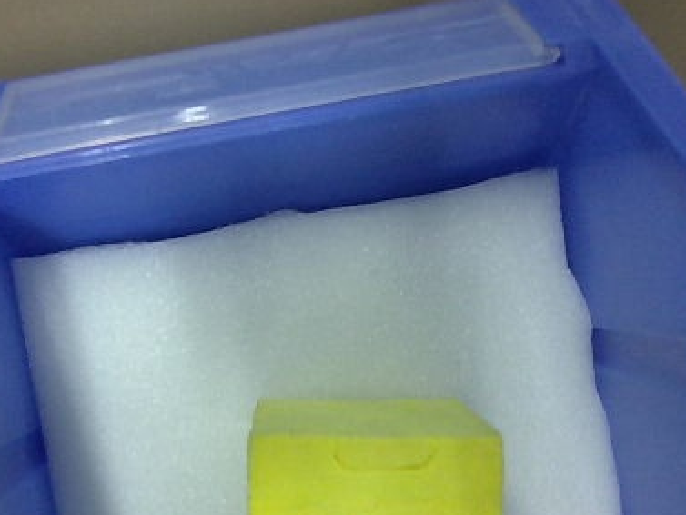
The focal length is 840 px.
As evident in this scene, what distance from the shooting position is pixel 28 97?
0.236 meters

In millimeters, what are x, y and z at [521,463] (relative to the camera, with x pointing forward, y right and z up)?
(258, 55, -63)

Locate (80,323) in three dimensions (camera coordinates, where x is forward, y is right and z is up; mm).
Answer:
(253, -80, -20)

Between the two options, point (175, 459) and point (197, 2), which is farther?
point (197, 2)

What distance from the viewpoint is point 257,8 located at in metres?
0.291

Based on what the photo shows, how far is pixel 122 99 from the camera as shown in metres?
0.231

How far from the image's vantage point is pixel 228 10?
11.46 inches

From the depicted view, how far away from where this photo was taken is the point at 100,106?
0.229 m

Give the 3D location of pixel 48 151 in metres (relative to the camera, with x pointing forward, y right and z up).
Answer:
(0.221, -0.078, 0.028)

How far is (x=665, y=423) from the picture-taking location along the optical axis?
22.0cm

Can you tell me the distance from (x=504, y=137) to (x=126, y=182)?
0.108 metres

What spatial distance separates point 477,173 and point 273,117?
71mm

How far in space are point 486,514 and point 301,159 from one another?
107 millimetres

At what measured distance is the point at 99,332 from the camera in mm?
253

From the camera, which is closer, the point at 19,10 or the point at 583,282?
the point at 583,282

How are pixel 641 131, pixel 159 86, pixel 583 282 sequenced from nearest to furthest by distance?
pixel 641 131, pixel 159 86, pixel 583 282

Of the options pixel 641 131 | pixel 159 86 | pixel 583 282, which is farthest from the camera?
pixel 583 282

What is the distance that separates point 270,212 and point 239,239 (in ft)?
0.042

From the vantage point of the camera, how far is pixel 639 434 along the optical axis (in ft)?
0.777

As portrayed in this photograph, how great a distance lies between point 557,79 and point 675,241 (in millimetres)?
55

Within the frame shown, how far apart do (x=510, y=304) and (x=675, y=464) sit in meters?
0.067

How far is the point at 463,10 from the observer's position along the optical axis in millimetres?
243

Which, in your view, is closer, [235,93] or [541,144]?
[235,93]
